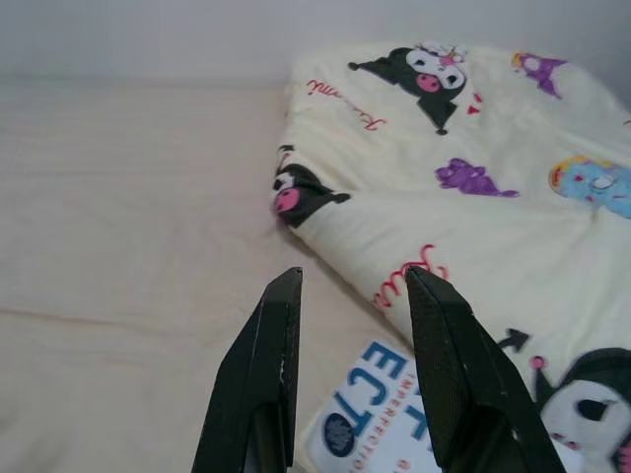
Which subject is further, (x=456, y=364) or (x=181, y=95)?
(x=181, y=95)

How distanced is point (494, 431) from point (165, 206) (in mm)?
586

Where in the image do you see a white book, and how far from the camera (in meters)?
[380, 420], 0.359 meters

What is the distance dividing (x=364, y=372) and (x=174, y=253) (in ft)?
0.943

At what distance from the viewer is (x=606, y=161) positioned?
62.5cm

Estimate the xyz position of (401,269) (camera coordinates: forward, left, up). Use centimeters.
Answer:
(40.4, -8.7, -3.6)

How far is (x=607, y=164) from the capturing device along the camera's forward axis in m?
0.620

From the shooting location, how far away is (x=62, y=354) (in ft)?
1.383

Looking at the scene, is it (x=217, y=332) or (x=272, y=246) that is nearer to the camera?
(x=217, y=332)

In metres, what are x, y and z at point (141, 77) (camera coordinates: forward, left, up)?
(0.888, 0.383, 0.345)

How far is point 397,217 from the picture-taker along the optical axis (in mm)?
430

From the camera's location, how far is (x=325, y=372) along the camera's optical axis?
1.326ft

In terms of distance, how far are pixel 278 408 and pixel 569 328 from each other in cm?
36.5

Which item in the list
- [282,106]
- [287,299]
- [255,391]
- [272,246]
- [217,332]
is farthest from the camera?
[282,106]

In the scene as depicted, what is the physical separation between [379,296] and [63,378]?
0.328 m

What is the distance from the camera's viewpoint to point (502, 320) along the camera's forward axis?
14.24 inches

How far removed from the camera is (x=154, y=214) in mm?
579

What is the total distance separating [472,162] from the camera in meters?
0.606
